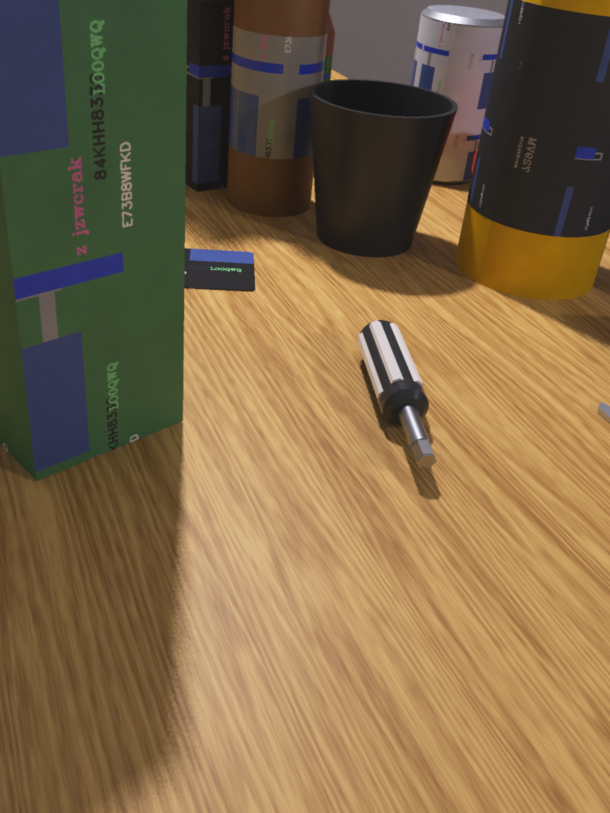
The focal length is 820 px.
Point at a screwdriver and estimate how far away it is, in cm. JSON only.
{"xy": [397, 385], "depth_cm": 35.8}
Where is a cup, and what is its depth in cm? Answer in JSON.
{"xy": [375, 161], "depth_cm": 48.0}
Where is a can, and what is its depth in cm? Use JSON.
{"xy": [458, 75], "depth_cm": 60.7}
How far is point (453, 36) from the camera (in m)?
0.595
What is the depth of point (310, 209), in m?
0.584
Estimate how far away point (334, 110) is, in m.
0.472
